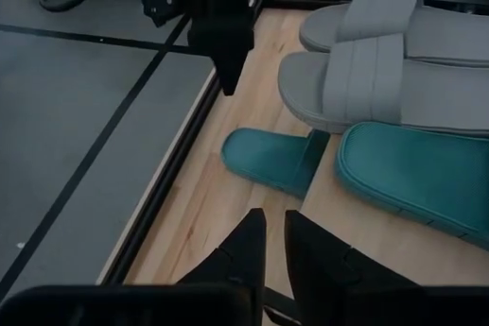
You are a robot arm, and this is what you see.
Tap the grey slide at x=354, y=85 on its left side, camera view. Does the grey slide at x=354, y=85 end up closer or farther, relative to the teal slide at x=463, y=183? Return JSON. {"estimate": "closer"}
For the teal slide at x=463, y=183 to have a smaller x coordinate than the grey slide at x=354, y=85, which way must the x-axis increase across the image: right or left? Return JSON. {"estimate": "left"}
